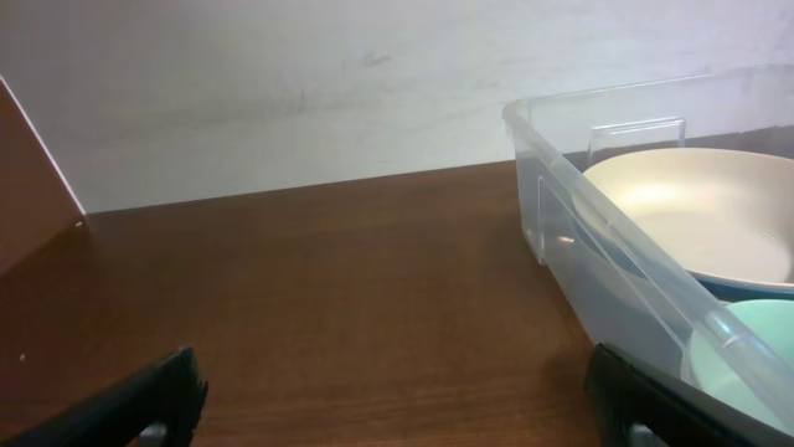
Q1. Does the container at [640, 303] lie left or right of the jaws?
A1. right

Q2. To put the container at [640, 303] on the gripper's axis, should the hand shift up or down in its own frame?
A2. down

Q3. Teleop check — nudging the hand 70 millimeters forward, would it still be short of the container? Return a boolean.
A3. true

